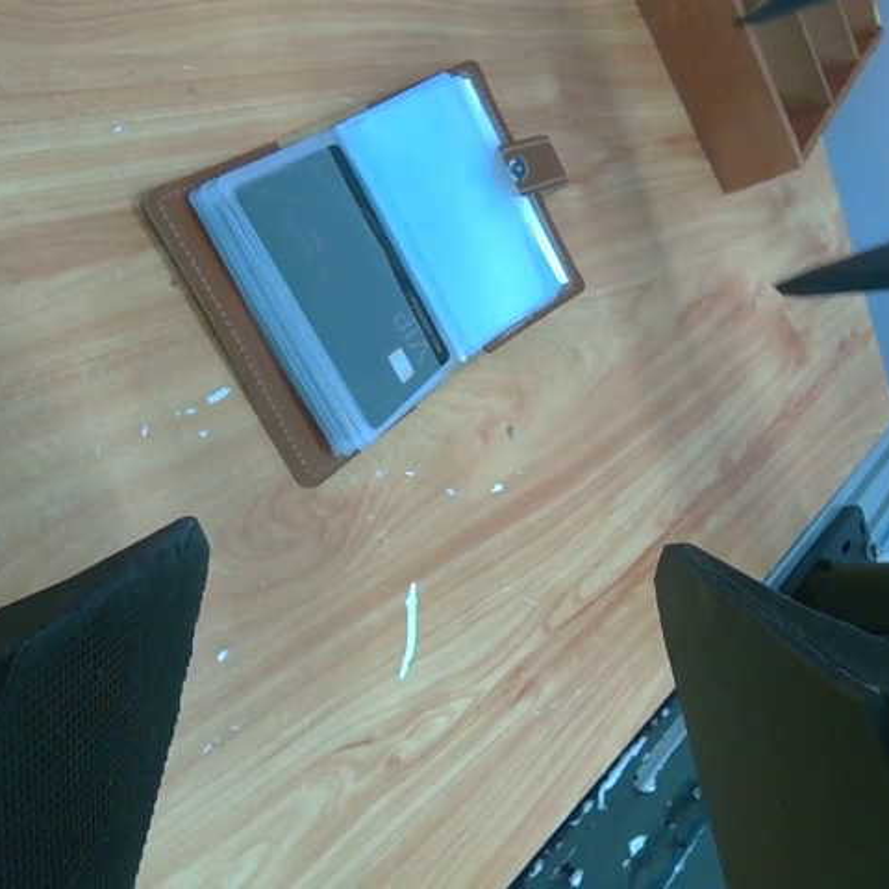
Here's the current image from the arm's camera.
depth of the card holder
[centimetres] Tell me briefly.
Close to 32 centimeters.
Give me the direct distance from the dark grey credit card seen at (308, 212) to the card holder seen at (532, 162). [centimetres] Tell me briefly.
Estimated: 11 centimeters.
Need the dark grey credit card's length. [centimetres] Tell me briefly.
9 centimeters, roughly.
